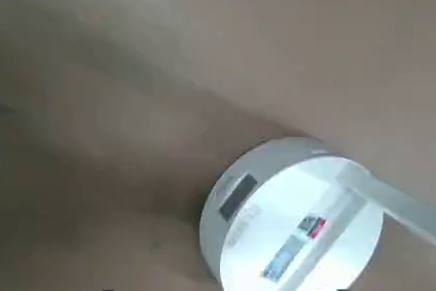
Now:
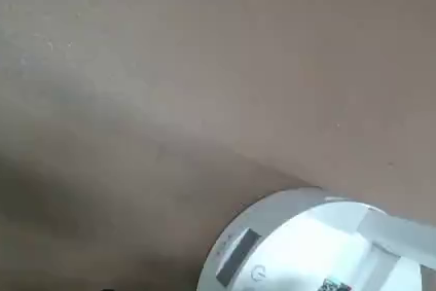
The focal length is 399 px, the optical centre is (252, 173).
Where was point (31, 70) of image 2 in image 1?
[64, 32]
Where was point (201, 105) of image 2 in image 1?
[212, 64]
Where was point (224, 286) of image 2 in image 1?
[226, 219]
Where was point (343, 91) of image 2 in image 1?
[340, 51]
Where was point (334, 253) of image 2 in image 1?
[315, 196]
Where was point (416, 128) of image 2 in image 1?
[400, 85]
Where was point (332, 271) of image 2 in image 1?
[312, 208]
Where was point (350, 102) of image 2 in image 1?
[344, 61]
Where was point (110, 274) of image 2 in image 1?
[132, 203]
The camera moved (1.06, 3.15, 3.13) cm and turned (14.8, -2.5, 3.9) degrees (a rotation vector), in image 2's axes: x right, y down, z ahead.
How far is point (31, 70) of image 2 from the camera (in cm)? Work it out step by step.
In image 1: (64, 32)
Lens distortion: small
With the camera's turn undone = (64, 32) rotated by (-14.8, 2.5, -3.9) degrees = (89, 153)
Disparity in y = 153 − 70 = 83 px
Pixels from centre = 153 − 173 = -20 px
Depth = (focal length × move down − pixels from centre × move ahead) / disparity = (399 × 3.15 − (-20) × 3.13) / 83 = (1256.85 − (-62.6)) / 83 = 1319.45 / 83 = 15.9 cm
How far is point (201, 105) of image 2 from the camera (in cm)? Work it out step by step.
In image 1: (212, 64)
Lens distortion: small
With the camera's turn undone = (212, 64) rotated by (-14.8, 2.5, -3.9) degrees = (227, 172)
Disparity in y = 172 − 105 = 67 px
Pixels from centre = 172 − 173 = -1 px
Depth = (focal length × move down − pixels from centre × move ahead) / disparity = (399 × 3.15 − (-1) × 3.13) / 67 = (1256.85 − (-3.13)) / 67 = 1259.98 / 67 = 18.8 cm
